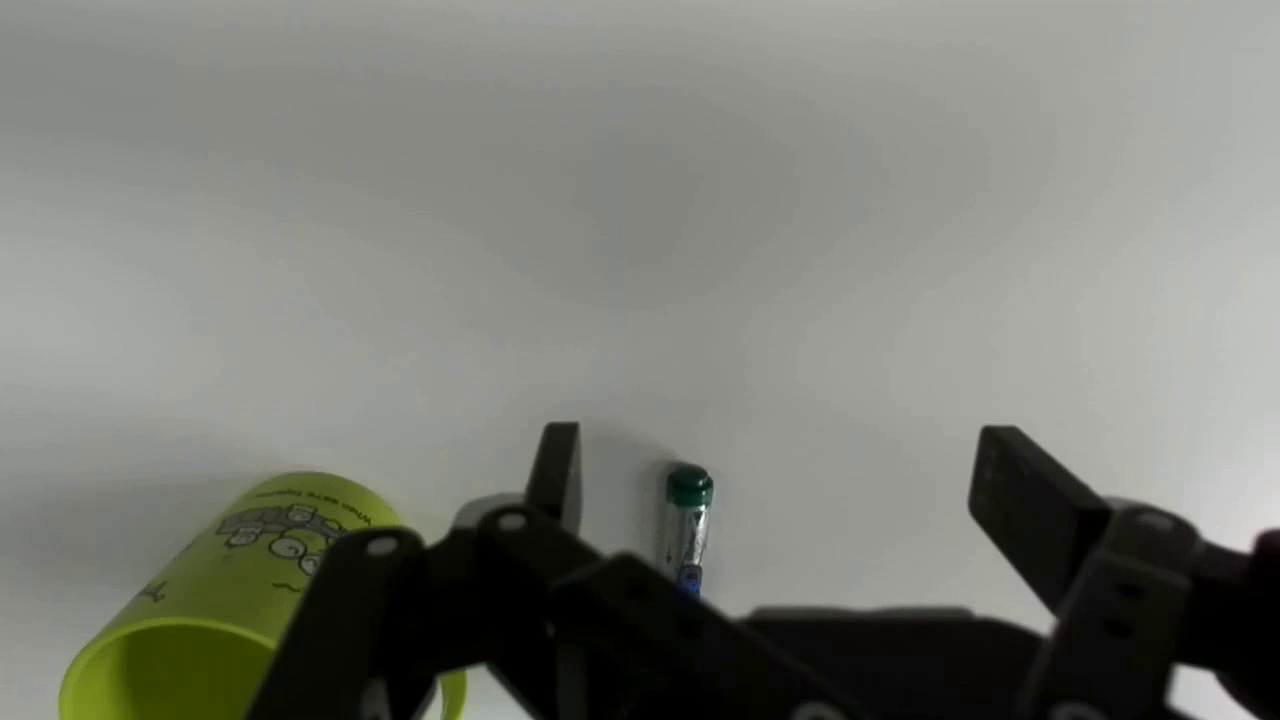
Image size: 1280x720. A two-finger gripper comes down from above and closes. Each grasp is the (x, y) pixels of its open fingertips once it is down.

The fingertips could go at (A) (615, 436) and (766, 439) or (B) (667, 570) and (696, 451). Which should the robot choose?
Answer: B

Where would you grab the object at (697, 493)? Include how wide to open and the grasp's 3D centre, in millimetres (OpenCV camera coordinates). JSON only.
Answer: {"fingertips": [[637, 514], [730, 520]], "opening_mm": 41, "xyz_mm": [18, 67, 318]}

